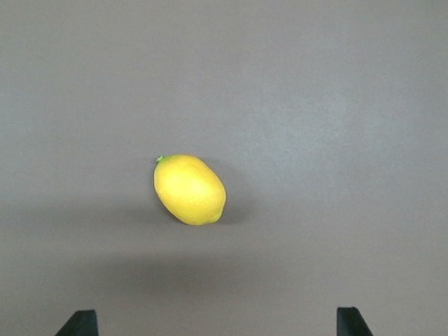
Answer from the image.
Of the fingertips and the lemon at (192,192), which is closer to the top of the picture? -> the lemon at (192,192)
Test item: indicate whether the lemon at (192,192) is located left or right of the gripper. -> left
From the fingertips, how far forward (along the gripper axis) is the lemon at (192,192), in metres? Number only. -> 0.254
